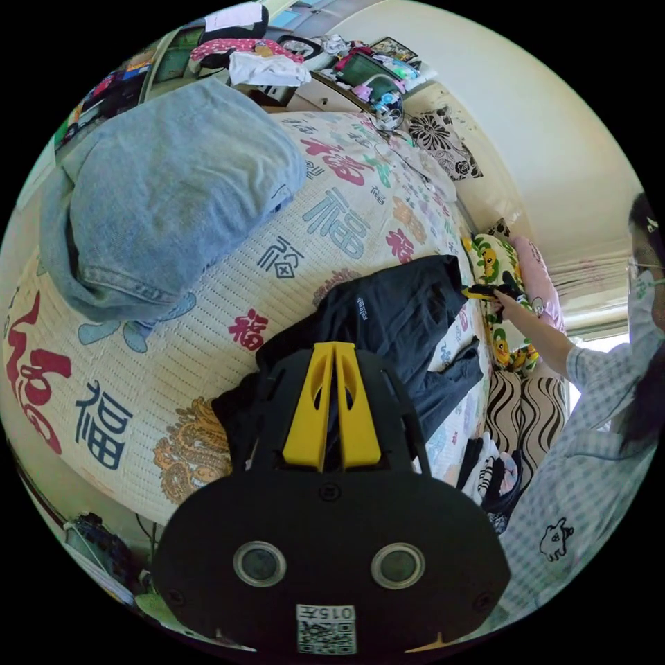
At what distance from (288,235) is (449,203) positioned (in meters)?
1.39

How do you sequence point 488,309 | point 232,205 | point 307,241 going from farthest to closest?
point 488,309 → point 307,241 → point 232,205

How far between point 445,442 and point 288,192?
69.4 cm

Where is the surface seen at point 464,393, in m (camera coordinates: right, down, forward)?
(0.434, 0.183, 0.554)

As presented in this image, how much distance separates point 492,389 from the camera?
36.67 inches

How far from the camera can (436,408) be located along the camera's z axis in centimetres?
42.0

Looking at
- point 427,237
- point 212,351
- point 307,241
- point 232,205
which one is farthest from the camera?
point 427,237

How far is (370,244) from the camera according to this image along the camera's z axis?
0.40 meters

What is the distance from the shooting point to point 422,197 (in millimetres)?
713

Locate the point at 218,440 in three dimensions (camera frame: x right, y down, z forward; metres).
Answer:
(-0.139, 0.121, 0.189)

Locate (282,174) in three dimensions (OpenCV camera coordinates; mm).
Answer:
(-57, -179, 162)

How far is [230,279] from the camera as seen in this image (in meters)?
0.22

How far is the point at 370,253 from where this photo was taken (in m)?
0.39

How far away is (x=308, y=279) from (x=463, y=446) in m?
0.82

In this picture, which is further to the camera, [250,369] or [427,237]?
[427,237]

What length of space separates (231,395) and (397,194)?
744 mm

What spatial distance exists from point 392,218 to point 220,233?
0.50 metres

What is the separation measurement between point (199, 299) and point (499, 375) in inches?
56.64

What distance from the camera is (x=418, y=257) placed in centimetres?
52.2

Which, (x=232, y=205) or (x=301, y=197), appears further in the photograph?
(x=301, y=197)

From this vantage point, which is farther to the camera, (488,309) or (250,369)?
(488,309)

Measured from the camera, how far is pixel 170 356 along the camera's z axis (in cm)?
17.1

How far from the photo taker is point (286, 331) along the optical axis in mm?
245
